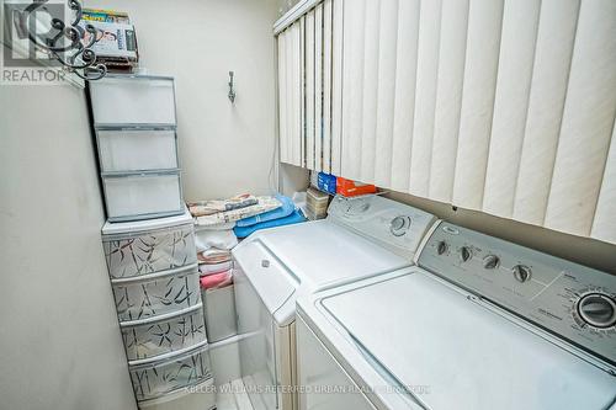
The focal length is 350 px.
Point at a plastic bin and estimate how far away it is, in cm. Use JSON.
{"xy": [148, 248], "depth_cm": 120.1}
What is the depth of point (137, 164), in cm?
119.7
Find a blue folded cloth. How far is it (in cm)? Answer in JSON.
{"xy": [270, 224], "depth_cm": 150.2}
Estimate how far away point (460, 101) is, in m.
0.844
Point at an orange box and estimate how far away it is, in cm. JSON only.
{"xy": [352, 187], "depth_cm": 137.1}
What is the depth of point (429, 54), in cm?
88.4
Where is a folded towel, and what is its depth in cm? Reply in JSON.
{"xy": [239, 212], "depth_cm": 144.2}
